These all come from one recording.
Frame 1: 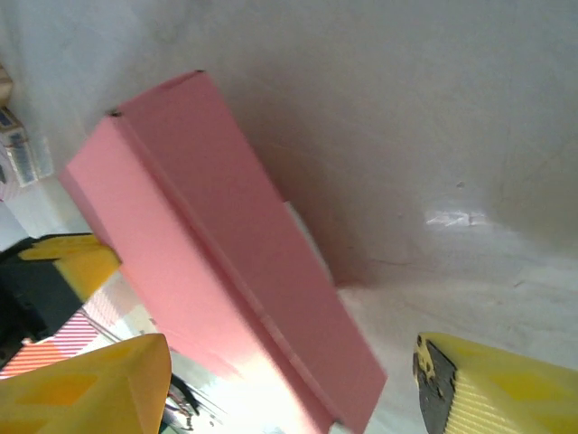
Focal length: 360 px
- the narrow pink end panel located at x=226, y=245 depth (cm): 10
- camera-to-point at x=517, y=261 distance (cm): 10
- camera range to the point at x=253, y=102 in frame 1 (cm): 13
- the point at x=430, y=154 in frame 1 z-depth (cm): 10
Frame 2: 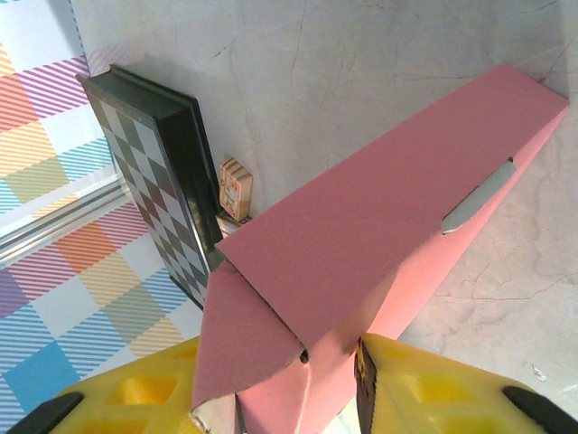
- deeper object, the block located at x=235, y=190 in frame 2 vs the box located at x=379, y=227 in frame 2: block
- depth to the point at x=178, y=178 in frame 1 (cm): 10
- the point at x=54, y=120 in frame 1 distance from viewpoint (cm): 27
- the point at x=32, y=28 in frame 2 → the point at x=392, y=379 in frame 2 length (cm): 56
